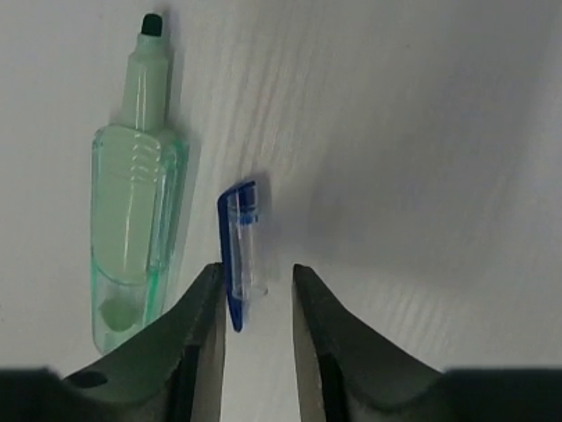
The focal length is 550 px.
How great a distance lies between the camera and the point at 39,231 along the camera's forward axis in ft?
0.607

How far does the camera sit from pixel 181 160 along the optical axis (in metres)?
0.155

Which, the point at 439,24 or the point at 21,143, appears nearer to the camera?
the point at 439,24

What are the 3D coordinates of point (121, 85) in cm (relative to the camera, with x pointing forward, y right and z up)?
(15.7, -4.7, 3.7)

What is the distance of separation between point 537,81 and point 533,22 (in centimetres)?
1.3

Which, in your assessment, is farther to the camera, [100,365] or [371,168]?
[371,168]

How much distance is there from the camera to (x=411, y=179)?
0.143m

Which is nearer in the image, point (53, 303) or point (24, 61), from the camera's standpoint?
point (24, 61)

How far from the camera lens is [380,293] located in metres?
0.158

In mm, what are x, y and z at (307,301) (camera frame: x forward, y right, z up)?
(117, 6, -20)

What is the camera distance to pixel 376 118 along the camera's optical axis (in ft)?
0.461

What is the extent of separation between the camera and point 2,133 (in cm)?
17.5

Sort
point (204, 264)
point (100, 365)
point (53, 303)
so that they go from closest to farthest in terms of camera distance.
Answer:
point (100, 365) → point (204, 264) → point (53, 303)

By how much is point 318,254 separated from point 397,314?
0.029 m

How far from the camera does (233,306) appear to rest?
0.557ft

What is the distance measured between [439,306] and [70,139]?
0.122 metres

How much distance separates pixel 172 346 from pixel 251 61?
8.4 cm

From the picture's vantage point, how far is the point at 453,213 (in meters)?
0.144

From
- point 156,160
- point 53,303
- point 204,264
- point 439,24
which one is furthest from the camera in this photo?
point 53,303

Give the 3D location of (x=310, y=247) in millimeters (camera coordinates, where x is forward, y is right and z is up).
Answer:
(159, 8, -11)

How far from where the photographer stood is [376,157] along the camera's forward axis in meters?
0.144
